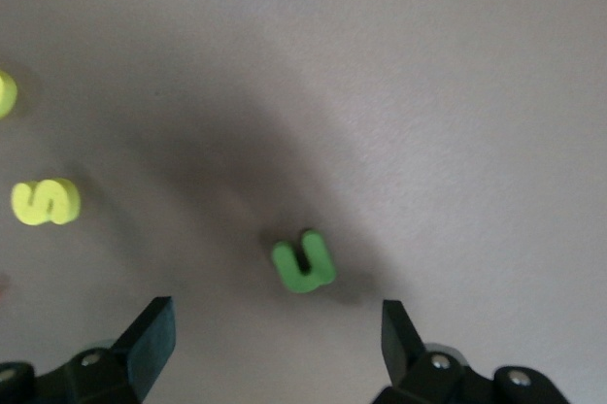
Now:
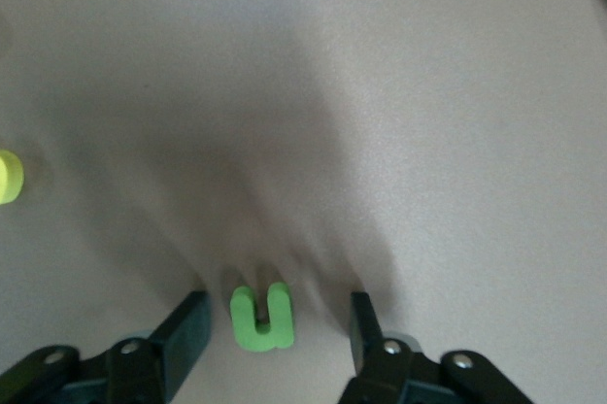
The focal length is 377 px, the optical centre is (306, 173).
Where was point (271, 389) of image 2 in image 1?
[328, 325]
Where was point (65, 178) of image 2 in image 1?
[112, 188]
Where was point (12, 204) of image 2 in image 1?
[76, 220]
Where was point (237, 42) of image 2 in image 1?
[220, 37]
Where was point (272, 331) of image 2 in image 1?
[314, 271]
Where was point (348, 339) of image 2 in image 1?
[382, 265]
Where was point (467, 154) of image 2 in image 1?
[441, 77]
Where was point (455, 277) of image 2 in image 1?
[460, 187]
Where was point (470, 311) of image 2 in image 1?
[483, 213]
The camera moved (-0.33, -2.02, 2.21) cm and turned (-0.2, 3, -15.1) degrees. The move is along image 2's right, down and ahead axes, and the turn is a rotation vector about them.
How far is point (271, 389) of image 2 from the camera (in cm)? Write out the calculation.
Same point in image 1: (328, 325)
Lens distortion: small
Without the rotation = (328, 325) rotated by (0.2, -3, 15.1) degrees = (268, 322)
Shift in y = 322 - 389 = -67 px
Pixels from centre = 322 - 173 = 149 px
Depth = (focal length × move down - pixels from centre × move ahead) / shift = (377 × (-2.02) - 149 × 2.21) / (-67) = (-761.54 - 329.29) / (-67) = -1090.83 / (-67) = 16.3 cm
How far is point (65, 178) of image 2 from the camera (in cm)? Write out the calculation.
Same point in image 1: (112, 188)
Lens distortion: small
Without the rotation = (112, 188) rotated by (0.2, -3, 15.1) degrees = (90, 132)
Shift in y = 132 - 178 = -46 px
Pixels from centre = 132 - 173 = -41 px
Depth = (focal length × move down - pixels from centre × move ahead) / shift = (377 × (-2.02) - (-41) × 2.21) / (-46) = (-761.54 - (-90.61)) / (-46) = -670.93 / (-46) = 14.6 cm
